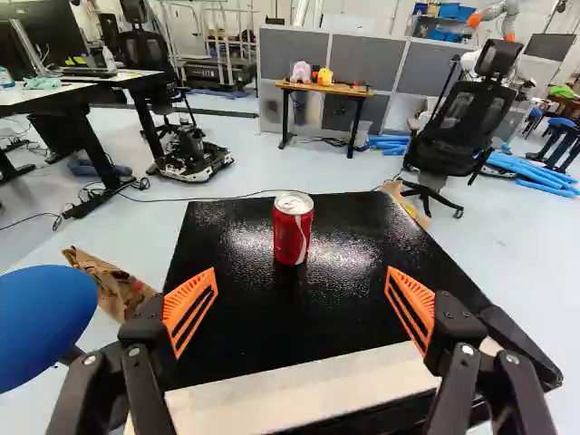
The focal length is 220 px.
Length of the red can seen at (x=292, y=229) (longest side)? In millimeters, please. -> 117 mm
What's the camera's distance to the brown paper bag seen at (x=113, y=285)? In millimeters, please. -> 891 mm
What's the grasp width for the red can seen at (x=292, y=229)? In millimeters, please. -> 56 mm
